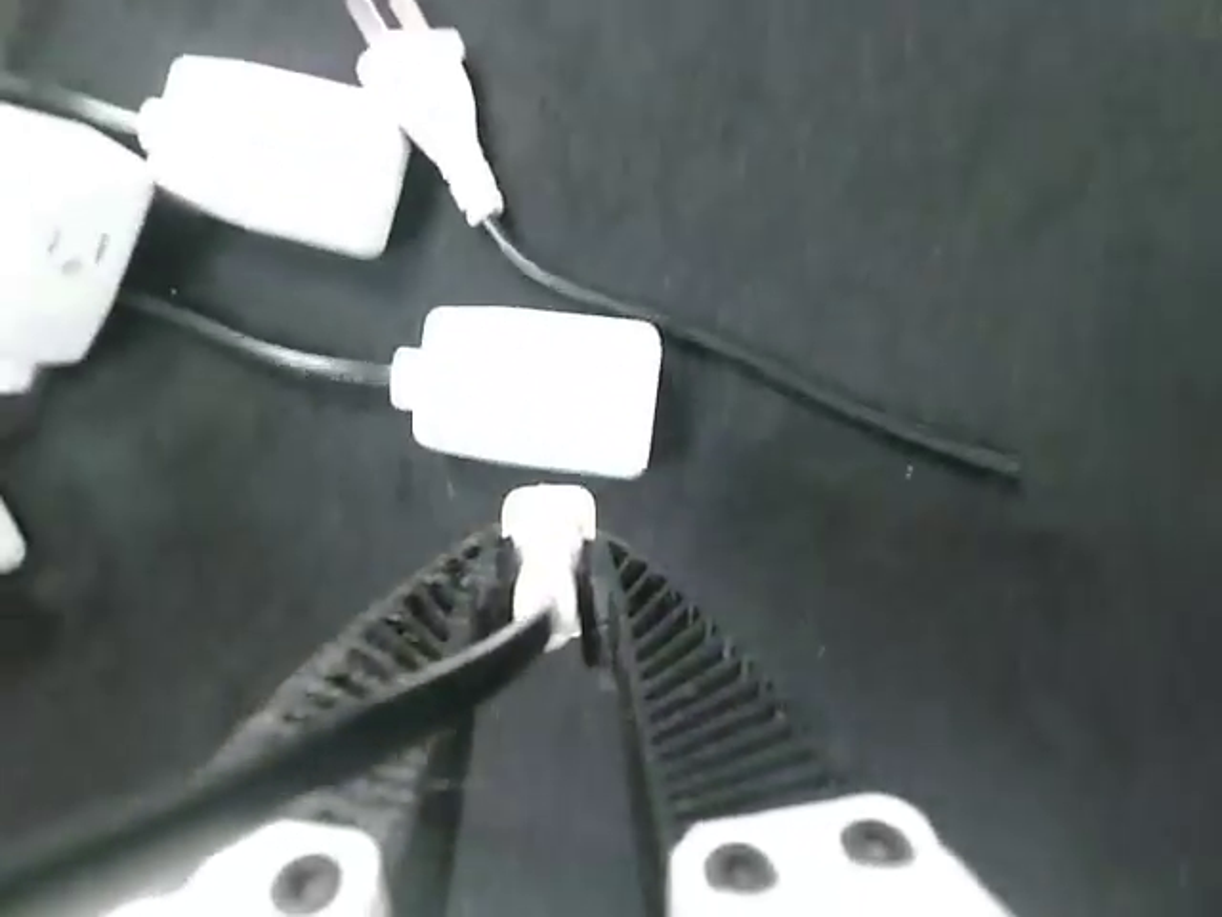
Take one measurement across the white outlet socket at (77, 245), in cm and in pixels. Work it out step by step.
Real span ≈ 5.0 cm
Endpoints: (77, 123), (77, 360)
Span in the image = 360 - 123 = 237 px
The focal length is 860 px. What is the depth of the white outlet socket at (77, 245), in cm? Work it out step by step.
Depth = focal length × real span / span in the image = 860 × 5.0 / 237 = 18.1 cm
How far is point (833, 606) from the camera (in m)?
0.191
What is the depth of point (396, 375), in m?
0.189
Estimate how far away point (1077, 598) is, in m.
0.187
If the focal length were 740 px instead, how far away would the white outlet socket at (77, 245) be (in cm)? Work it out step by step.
Depth = focal length × real span / span in the image = 740 × 5.0 / 237 = 15.6 cm
